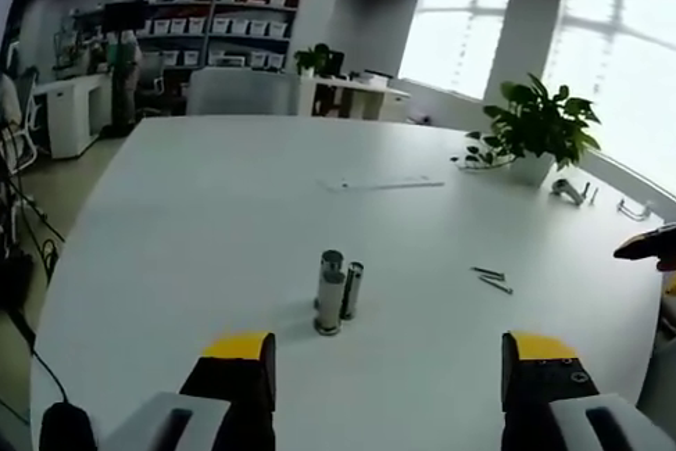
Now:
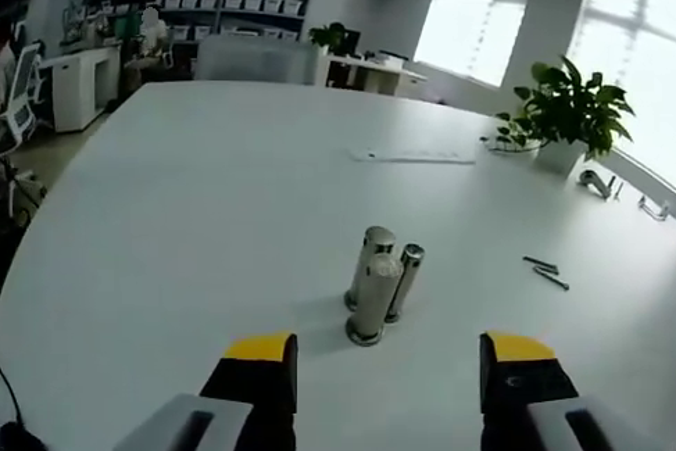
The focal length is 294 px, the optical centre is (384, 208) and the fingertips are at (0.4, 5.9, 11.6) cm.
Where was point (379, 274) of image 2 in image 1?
[333, 284]
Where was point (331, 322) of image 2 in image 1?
[302, 320]
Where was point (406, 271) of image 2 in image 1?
[351, 281]
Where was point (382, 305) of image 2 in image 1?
[336, 306]
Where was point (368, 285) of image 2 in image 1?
[326, 292]
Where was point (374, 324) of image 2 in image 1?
[332, 320]
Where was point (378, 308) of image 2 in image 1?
[334, 308]
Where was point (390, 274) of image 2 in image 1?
[340, 283]
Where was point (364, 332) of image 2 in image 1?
[326, 326]
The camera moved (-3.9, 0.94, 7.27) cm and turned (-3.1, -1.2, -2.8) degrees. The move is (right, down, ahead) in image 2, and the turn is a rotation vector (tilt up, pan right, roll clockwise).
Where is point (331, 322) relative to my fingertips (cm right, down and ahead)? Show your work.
Same point in image 1: (302, 320)
Lens distortion: too large to triangulate
Depth by eye ≈ 18.9 cm
Right of the camera ≈ -3.7 cm
Down from the camera ≈ 7.9 cm
Offset = (right, down, depth) − fingertips = (-3.7, 7.9, 18.9) − (0.4, 5.9, 11.6) = (-4.1, 2.0, 7.3) cm
Between the fingers? no
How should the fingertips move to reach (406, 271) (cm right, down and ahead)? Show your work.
Same point in image 1: (351, 281)
Lens distortion: small
With the camera's turn undone = (351, 281) rotated by (3.1, 1.2, 2.8) degrees = (354, 263)
Parallax in x = 354 − 406 = -52 px
Pixels from centre = 354 − 384 = -30 px
Depth = (focal length × move right − pixels from centre × move ahead) ÷ parallax = (294 × (-3.9) − (-30) × 7.27) ÷ (-52) = (-1146.6 − (-218.1)) ÷ (-52) = -928.5 ÷ (-52) = 17.9 cm
Right of the camera = (x − centre x) × depth ÷ focal length = (406 − 384) × 17.9 ÷ 294 = 1.3 cm
Down from the camera = (y − centre y) × depth ÷ focal length = (271 − 208) × 17.9 ÷ 294 = 3.8 cm
Offset = (right, down, depth) − fingertips = (1.3, 3.8, 17.9) − (0.4, 5.9, 11.6) = (0.9, -2.1, 6.3) cm
Between the fingers? no
